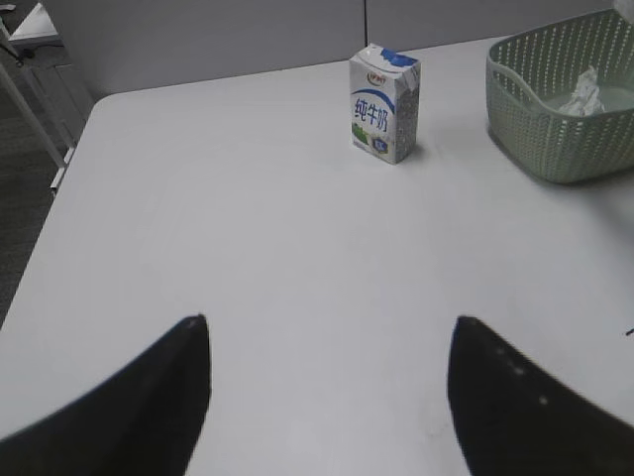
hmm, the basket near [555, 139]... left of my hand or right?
Right.

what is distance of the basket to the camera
16.2 inches.

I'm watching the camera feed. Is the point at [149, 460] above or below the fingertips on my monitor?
Below.

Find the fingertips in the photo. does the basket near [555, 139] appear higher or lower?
Higher.

